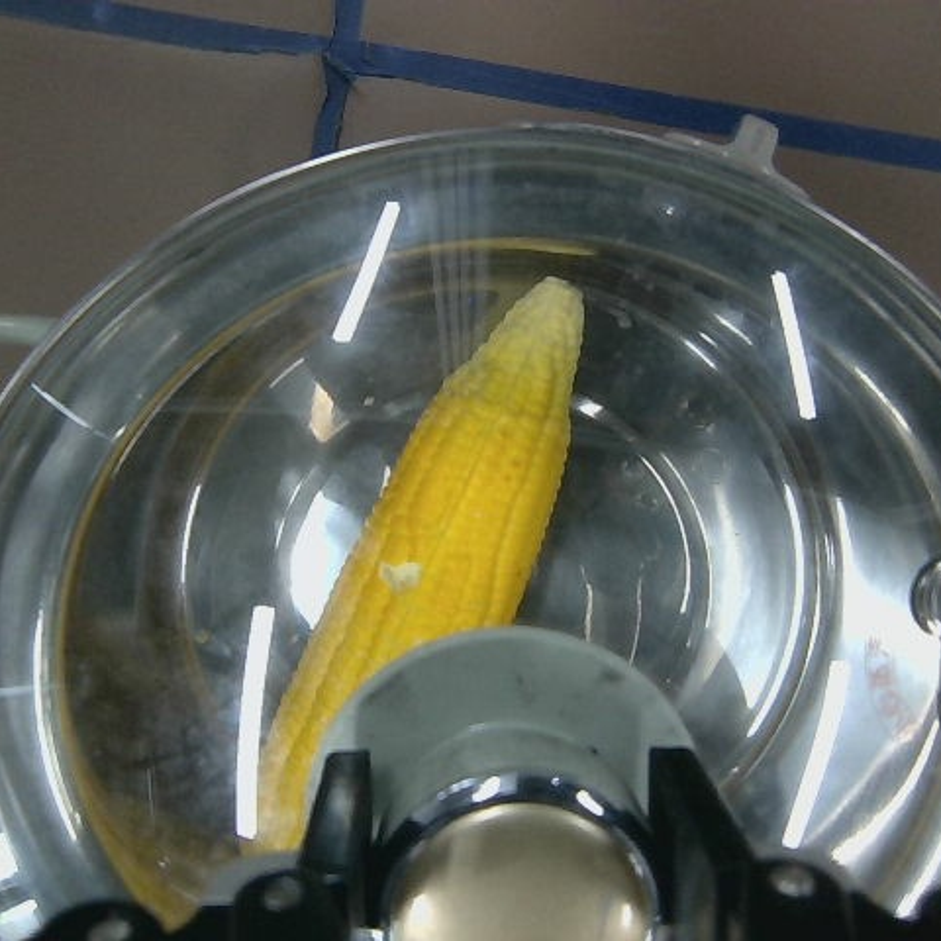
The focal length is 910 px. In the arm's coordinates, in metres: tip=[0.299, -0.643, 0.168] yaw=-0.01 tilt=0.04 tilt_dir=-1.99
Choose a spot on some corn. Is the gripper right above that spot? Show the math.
Corn: at (440, 567)
Where the gripper would land: (510, 804)
Offset right in the picture ≈ -0.013 m
Offset up in the picture ≈ 0.026 m
Picture right, in the arm's axes = (cos(yaw), sin(yaw)) = (cos(-0.01), sin(-0.01)) = (1.000, -0.010)
Picture up, in the arm's axes = (-sin(yaw), cos(yaw)) = (0.010, 1.000)
Move = offset right · picture right + offset up · picture up = -0.013 · (1.000, -0.010) + 0.026 · (0.010, 1.000) = (-0.013, 0.026) m
Target = tip + move = (0.299, -0.643) + (-0.013, 0.026) = (0.286, -0.617) m
Distance to move = √((-0.013)² + 0.026²) = 0.029 m
Lined up (within 0.02 m)? 0.029 ≥ 0.02, so no
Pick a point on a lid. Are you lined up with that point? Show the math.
Lid: at (789, 510)
Where the gripper would land: (510, 804)
Offset right in the picture ≈ 0.084 m
Offset up in the picture ≈ 0.034 m
Picture right, in the arm's axes = (cos(yaw), sin(yaw)) = (cos(-0.01), sin(-0.01)) = (1.000, -0.010)
Picture up, in the arm's axes = (-sin(yaw), cos(yaw)) = (0.010, 1.000)
Move = offset right · picture right + offset up · picture up = 0.084 · (1.000, -0.010) + 0.034 · (0.010, 1.000) = (0.084, 0.033) m
Target = tip + move = (0.299, -0.643) + (0.084, 0.033) = (0.383, -0.610) m
Distance to move = √(0.084² + 0.033²) = 0.090 m
Lined up (within 0.02 m)? 0.090 ≥ 0.02, so no
